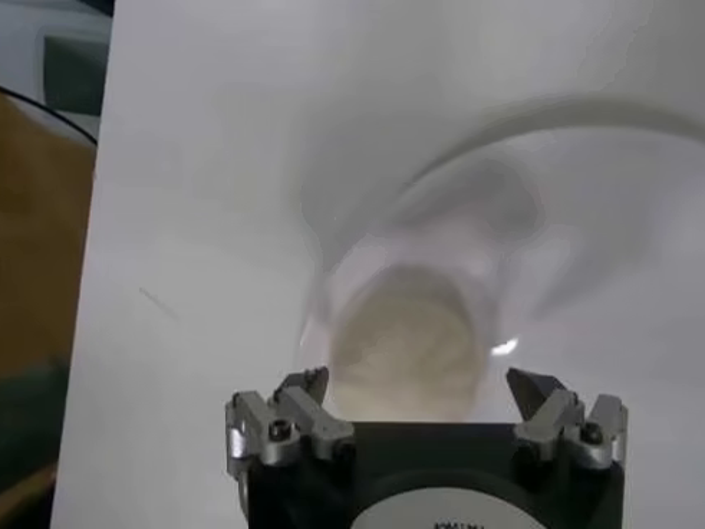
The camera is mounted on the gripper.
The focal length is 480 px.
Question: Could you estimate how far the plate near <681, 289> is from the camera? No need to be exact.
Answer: It's roughly 10in from the lens.

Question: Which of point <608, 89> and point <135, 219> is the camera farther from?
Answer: Point <135, 219>, I'd say.

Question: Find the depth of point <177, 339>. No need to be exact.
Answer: About 12in from the camera.

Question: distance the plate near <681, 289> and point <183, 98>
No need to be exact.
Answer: Approximately 12in.

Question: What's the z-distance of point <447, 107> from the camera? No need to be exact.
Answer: It's about 11in away.

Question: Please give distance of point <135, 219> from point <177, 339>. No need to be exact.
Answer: Looks like 3in.

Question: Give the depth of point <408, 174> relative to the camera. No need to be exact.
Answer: Roughly 11in.

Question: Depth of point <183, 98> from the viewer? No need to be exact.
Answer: About 12in.

